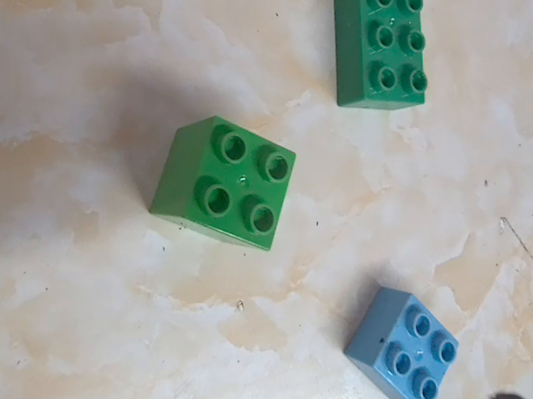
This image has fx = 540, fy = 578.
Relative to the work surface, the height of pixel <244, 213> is 4 centimeters.
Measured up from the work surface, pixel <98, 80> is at 0 centimeters.
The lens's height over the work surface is 19 centimeters.
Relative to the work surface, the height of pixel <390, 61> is 2 centimeters.
